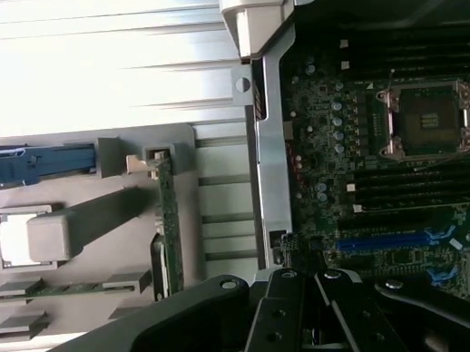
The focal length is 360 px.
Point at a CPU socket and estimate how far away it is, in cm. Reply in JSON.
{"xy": [426, 114], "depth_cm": 35.1}
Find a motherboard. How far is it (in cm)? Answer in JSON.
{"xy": [426, 140], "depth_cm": 35.2}
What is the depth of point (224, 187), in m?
0.371
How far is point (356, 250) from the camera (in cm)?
35.5
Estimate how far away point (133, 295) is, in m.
0.366
